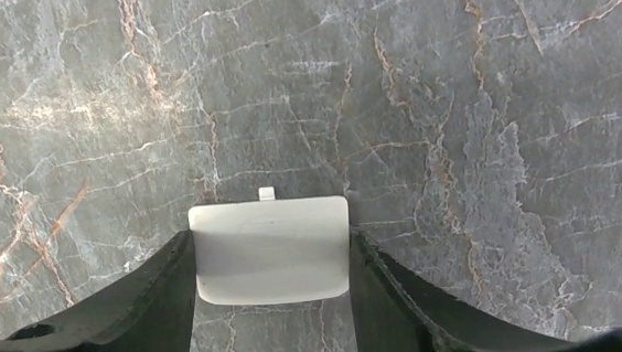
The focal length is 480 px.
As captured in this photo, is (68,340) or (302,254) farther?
(302,254)

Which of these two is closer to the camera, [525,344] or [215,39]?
[525,344]

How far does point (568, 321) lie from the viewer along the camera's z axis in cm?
17.0

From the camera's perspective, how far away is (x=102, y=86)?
0.132 m

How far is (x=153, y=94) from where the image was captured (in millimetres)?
134

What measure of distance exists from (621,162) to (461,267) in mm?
57

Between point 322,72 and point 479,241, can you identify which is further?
point 479,241

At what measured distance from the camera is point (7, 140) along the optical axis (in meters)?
0.135

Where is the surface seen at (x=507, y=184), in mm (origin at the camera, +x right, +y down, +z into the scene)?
(60, 3, 151)

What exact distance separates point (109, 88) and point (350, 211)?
0.080m

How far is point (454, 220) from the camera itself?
154 mm

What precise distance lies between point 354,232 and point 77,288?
0.308ft

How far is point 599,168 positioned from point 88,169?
0.156 metres

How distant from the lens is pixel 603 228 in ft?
0.520

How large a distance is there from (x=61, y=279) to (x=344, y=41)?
0.118 meters

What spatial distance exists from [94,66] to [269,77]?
1.94 inches

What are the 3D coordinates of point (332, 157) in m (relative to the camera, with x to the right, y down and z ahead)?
(0.006, -0.006, 0.144)

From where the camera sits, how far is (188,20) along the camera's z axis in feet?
0.419

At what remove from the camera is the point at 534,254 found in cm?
16.0

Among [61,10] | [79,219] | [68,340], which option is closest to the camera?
[68,340]

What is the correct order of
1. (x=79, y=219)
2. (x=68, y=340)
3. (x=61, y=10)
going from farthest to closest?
(x=79, y=219) > (x=61, y=10) > (x=68, y=340)

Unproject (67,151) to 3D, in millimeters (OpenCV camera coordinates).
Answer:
(-73, -7, 138)

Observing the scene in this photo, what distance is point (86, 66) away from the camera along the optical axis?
13.0 cm
